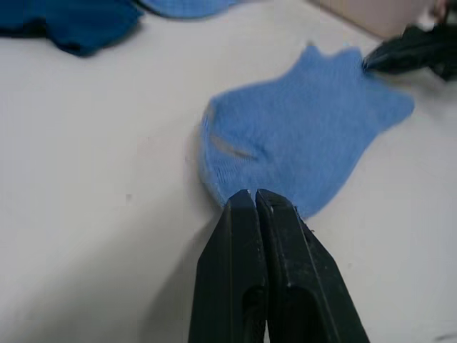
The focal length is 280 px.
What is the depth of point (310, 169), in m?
0.14
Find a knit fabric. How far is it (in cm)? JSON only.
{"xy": [290, 136], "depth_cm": 15.1}
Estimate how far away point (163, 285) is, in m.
0.09
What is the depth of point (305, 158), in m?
0.14
